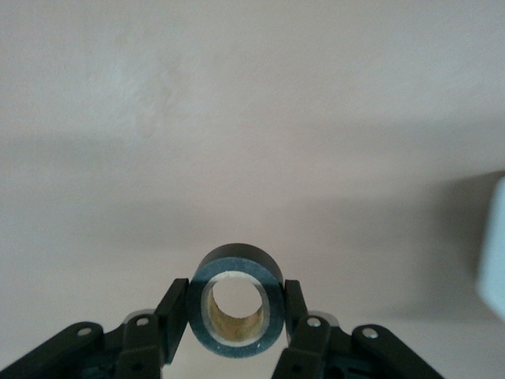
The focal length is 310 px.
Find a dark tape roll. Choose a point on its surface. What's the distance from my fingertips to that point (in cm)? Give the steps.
Where the fingertips would meet: at (235, 308), depth: about 16.4 cm
Dark tape roll: at (229, 335), depth: about 15.6 cm
Forward = object depth - fingertip depth = 15.6 - 16.4 = -0.8 cm
Right of the fingertips: about -0.3 cm
Down from the fingertips: about 1.1 cm
Distance = sqrt(forward^2 + right^2 + down^2) = sqrt((-0.8)^2 + (-0.3)^2 + 1.1^2) = 1.4 cm
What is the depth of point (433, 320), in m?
0.345
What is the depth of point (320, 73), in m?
0.286
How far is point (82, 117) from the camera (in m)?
0.317
